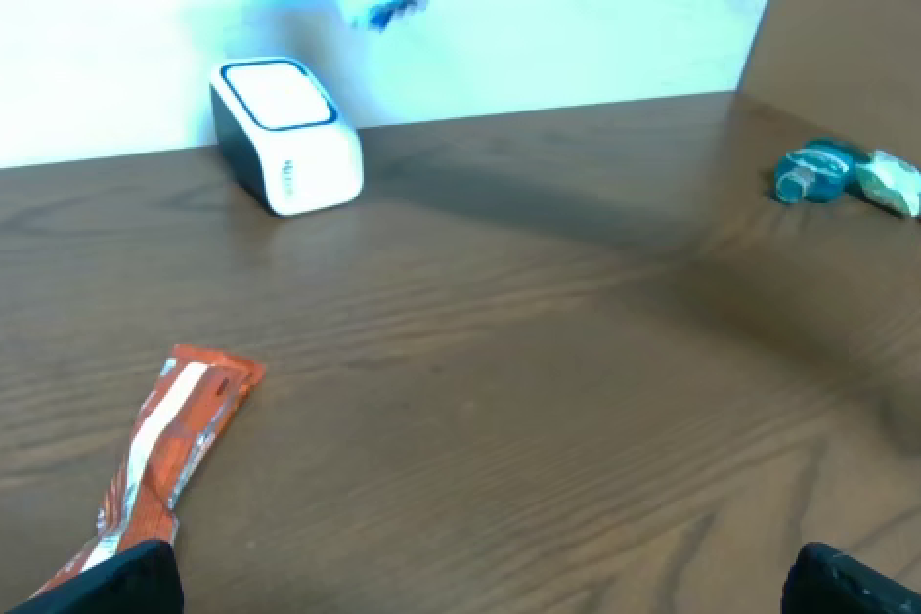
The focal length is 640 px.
**Question:** i wonder if the bottle seen at (x=814, y=175) is wider than 70 millimetres
True or false?
**Answer:** true

